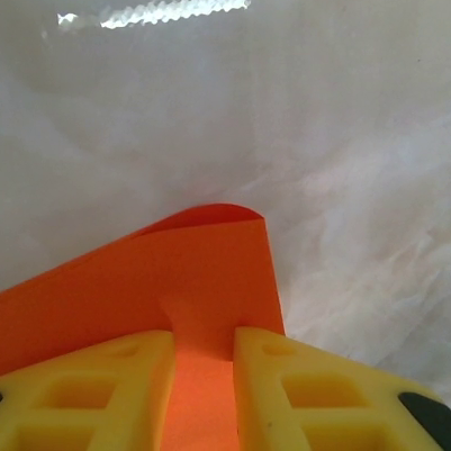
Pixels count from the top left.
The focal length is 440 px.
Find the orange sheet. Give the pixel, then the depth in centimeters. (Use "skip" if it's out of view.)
[181, 282], 8 centimeters
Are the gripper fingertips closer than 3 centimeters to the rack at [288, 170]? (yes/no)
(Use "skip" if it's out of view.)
skip
